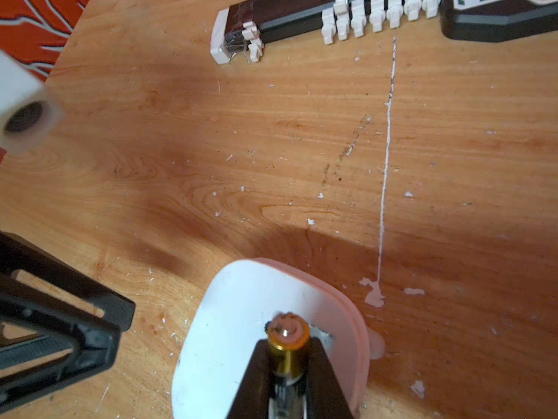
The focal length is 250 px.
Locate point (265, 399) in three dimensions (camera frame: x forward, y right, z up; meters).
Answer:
(0.068, -0.003, -0.048)

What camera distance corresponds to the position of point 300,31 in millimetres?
225

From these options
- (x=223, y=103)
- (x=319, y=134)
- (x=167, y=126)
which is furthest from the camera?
(x=167, y=126)

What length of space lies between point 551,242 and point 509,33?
121 millimetres

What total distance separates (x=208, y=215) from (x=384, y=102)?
0.157m

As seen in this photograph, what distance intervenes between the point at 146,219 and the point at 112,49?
292mm

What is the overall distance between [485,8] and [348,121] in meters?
0.100

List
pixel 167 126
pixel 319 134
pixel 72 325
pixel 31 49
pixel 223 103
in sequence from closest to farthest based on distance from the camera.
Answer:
pixel 72 325
pixel 319 134
pixel 223 103
pixel 167 126
pixel 31 49

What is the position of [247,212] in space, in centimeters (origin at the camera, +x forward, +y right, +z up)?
(19.6, -2.4, -0.2)

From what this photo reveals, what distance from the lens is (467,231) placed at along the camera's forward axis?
0.134 meters

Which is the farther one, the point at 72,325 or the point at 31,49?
the point at 31,49

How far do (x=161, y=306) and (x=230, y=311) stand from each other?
9.3 cm

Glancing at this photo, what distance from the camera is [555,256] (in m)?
0.117

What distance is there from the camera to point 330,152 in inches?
7.18

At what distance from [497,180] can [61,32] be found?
69.3 cm

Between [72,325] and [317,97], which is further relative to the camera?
[317,97]

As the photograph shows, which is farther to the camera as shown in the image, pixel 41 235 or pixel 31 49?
pixel 31 49

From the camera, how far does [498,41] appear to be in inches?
6.11

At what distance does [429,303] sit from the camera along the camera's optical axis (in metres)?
0.131

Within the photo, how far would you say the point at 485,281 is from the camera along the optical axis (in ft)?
0.409

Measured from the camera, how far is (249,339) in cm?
12.8

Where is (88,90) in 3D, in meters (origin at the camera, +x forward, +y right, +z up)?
(0.368, -0.270, 0.157)

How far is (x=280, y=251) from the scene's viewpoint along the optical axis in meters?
0.175
